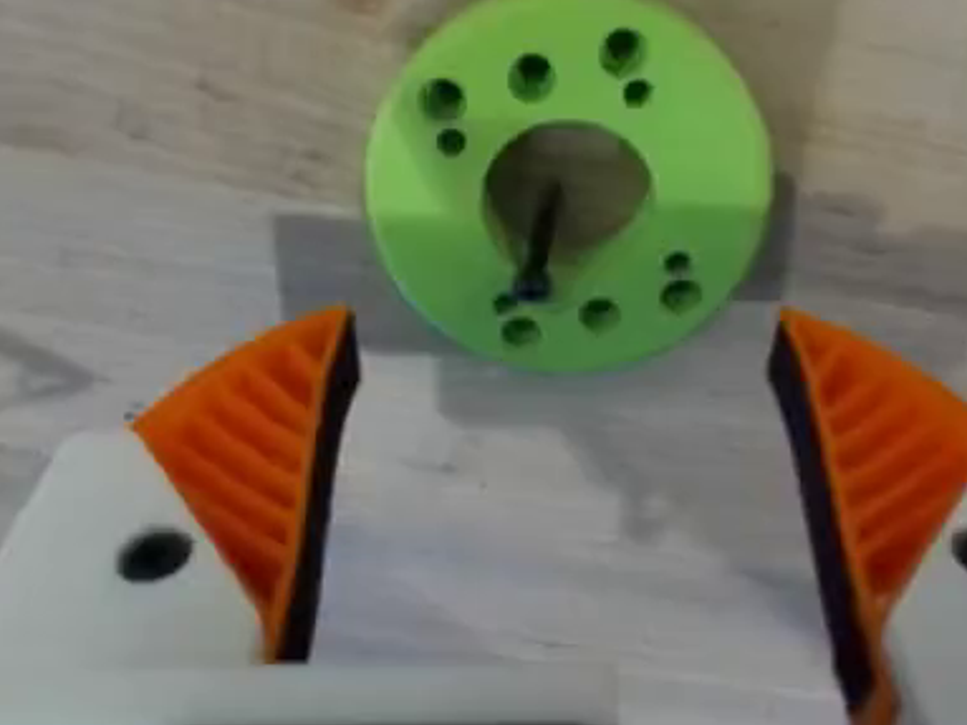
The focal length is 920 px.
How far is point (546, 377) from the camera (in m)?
0.245
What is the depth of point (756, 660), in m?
0.294
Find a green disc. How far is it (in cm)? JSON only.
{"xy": [629, 77], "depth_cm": 18.7}
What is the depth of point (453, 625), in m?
0.289
